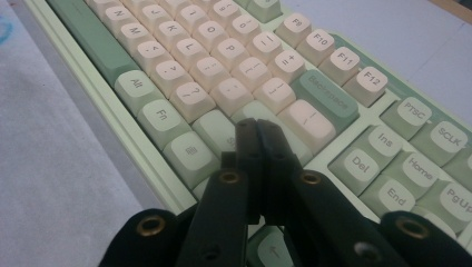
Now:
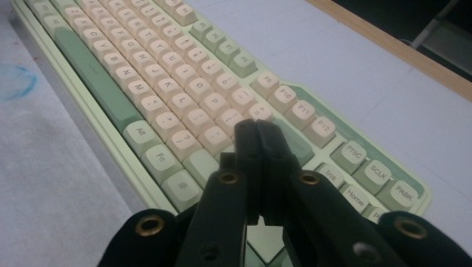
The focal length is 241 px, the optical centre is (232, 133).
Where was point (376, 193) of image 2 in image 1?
[445, 163]
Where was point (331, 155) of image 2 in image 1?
[381, 116]
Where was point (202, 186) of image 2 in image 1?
[216, 152]
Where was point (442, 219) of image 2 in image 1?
out of view
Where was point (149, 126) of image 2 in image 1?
[147, 77]
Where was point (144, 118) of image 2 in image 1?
[140, 68]
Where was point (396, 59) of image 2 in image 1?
[445, 12]
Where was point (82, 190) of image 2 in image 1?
[66, 158]
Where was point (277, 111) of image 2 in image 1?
[310, 62]
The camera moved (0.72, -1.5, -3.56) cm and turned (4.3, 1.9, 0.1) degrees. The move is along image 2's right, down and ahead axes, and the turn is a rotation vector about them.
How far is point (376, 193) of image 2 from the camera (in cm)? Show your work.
In image 1: (445, 163)
Lens distortion: small
With the camera's turn undone = (445, 163) rotated by (-4.3, -1.9, -0.1) degrees = (434, 180)
Disparity in x = 434 - 376 = 58 px
Pixels from centre = 434 - 232 = 202 px
Depth = (focal length * move right - pixels from centre * move ahead) / disparity = (241 * 0.72 - 202 * (-3.56)) / 58 = (173.52 - (-719.12)) / 58 = 892.64 / 58 = 15.4 cm
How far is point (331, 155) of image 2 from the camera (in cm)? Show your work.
In image 1: (381, 116)
Lens distortion: small
With the camera's turn undone = (381, 116) rotated by (-4.3, -1.9, -0.1) degrees = (370, 134)
Disparity in x = 370 - 331 = 39 px
Pixels from centre = 370 - 232 = 138 px
Depth = (focal length * move right - pixels from centre * move ahead) / disparity = (241 * 0.72 - 138 * (-3.56)) / 39 = (173.52 - (-491.28)) / 39 = 664.8 / 39 = 17.0 cm
